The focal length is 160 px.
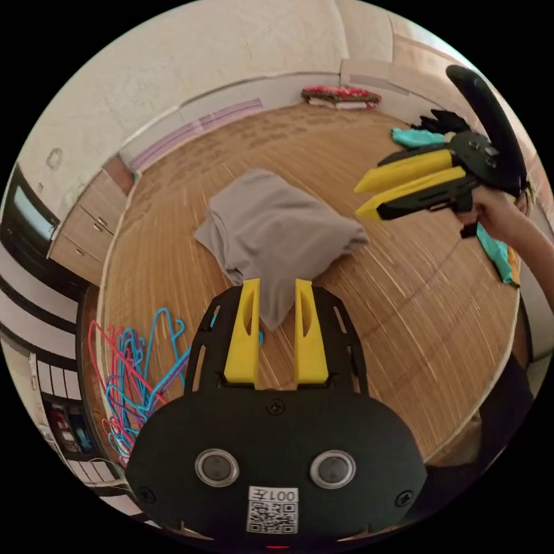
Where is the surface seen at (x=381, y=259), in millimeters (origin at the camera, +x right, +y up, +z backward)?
(176, 37, -250)

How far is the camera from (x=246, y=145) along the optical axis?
57.4cm

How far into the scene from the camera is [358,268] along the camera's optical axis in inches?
9.91

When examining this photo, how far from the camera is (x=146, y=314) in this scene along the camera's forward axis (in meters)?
0.296

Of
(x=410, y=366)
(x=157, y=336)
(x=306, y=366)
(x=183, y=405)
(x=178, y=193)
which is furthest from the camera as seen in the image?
(x=178, y=193)

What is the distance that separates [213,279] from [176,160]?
1044 millimetres

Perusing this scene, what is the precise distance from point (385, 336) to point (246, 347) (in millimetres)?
217

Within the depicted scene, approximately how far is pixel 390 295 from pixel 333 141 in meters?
0.628

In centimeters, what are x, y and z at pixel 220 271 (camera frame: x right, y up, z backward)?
(-11.6, 1.9, -30.1)

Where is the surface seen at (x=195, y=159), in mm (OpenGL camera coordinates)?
(-442, 637, -643)

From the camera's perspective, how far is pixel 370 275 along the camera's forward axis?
243 mm

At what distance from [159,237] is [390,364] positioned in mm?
623

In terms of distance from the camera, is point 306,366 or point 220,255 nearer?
point 306,366

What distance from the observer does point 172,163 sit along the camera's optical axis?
0.746m

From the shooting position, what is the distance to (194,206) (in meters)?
0.424

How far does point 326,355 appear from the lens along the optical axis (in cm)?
6.9

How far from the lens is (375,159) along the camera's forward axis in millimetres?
396

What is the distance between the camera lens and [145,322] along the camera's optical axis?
0.286m

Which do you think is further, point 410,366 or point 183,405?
point 410,366

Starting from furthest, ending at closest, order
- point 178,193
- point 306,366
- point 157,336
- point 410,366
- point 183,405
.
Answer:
point 178,193, point 157,336, point 410,366, point 306,366, point 183,405

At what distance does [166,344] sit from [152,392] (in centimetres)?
10.3

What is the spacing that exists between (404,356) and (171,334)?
15.38 inches

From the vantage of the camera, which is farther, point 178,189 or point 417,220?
point 178,189
